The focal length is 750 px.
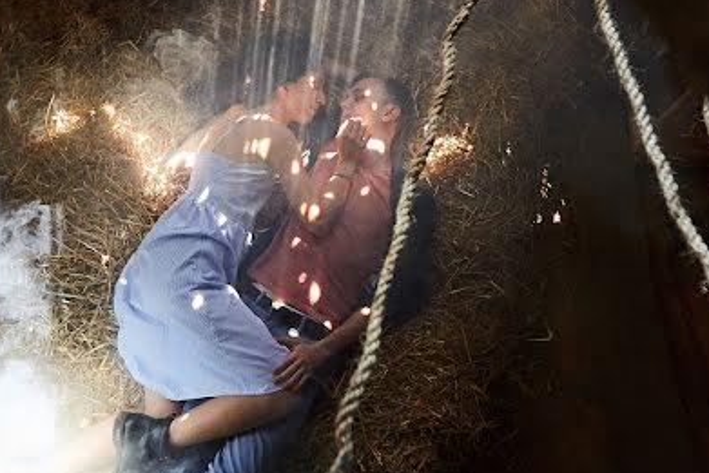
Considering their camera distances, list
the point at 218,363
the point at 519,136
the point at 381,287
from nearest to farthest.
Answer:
1. the point at 381,287
2. the point at 218,363
3. the point at 519,136

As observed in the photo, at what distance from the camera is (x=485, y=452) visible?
3036mm

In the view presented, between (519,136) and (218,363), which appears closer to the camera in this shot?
(218,363)

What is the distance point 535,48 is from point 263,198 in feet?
4.71

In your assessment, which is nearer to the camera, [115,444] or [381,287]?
[381,287]

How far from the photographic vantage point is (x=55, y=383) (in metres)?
3.18

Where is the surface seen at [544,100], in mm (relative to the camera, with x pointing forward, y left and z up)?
(3482, -862, 631)

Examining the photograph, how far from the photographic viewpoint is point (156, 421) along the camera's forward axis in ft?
9.62

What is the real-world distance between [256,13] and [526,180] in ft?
4.95

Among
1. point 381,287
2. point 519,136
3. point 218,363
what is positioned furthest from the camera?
point 519,136

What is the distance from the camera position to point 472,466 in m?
3.12

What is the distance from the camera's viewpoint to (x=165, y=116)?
134 inches

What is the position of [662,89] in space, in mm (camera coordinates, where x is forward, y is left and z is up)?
(3761, -1497, 730)

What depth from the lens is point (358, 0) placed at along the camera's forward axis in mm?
3586

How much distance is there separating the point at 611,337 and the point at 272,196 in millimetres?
1597

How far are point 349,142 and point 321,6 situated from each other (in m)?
0.74

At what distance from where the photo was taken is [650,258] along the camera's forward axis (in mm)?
3528

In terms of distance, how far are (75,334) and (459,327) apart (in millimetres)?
1600

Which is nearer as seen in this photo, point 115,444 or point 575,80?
point 115,444

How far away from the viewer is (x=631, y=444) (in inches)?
128

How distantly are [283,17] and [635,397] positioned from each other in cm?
233

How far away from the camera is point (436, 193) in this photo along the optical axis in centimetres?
338

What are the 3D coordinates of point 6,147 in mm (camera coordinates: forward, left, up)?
(3313, 1589, 409)
